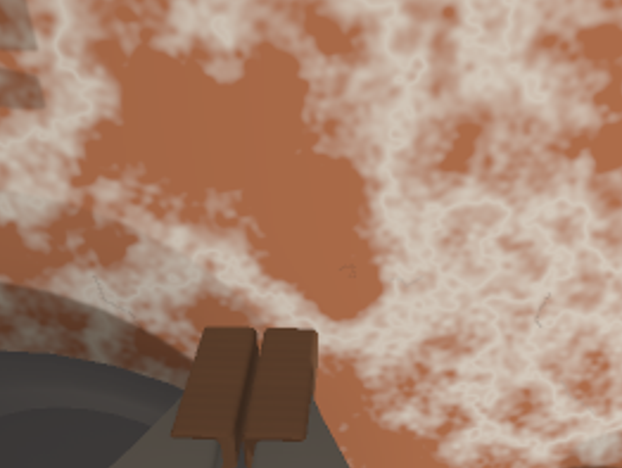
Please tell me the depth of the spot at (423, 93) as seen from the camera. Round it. 15 centimetres
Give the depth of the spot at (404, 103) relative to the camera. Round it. 15 centimetres
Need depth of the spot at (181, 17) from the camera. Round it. 15 centimetres
